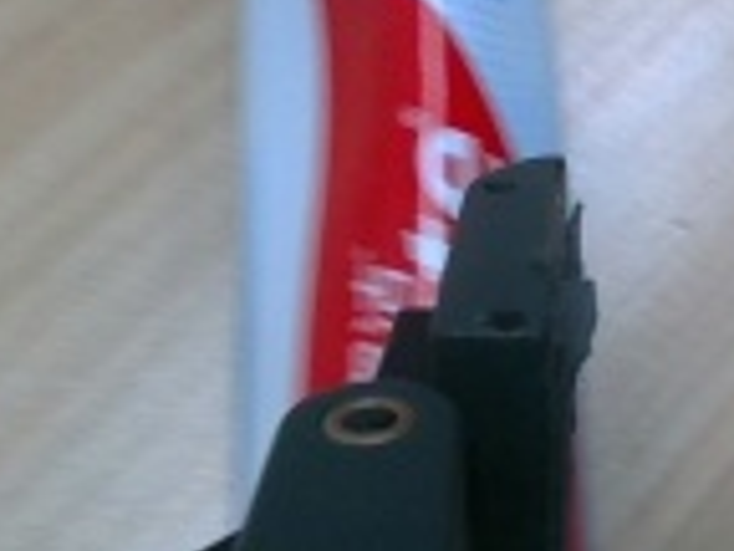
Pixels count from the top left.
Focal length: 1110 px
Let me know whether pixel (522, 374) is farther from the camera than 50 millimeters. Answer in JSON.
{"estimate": true}
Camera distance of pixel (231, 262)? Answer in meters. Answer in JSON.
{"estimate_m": 0.157}
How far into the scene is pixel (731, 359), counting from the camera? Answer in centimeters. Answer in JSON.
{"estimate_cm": 14.4}
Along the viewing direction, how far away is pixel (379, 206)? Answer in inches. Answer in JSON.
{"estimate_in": 4.6}
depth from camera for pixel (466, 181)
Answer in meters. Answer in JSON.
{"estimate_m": 0.120}
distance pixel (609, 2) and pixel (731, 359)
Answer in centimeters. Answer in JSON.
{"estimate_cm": 5.8}
